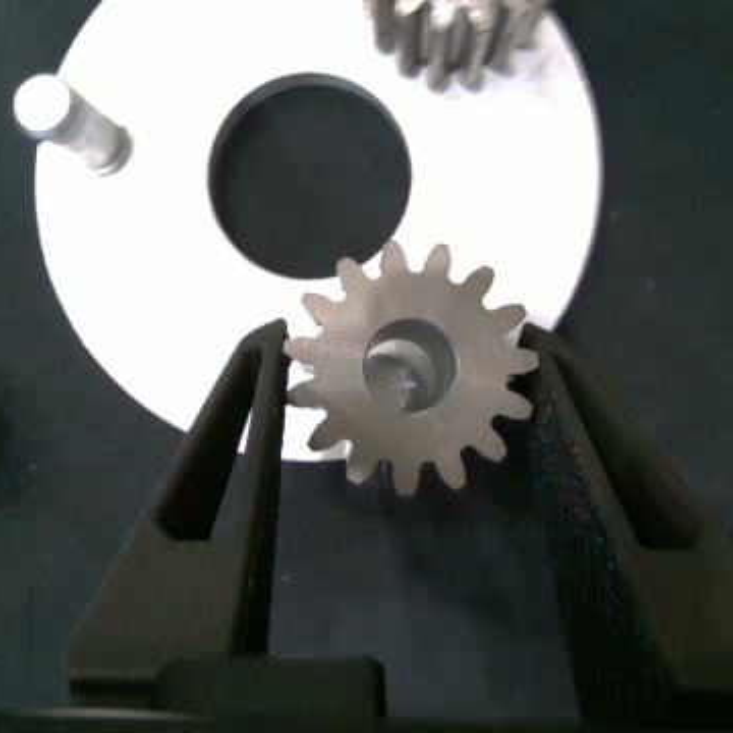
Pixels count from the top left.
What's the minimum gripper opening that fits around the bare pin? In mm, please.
The bare pin: about 11 millimetres.

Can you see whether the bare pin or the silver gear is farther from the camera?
That's the bare pin.

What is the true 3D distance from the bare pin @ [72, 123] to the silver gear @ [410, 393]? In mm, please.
Looks like 93 millimetres.

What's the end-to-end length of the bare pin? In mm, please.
Approximately 29 millimetres.

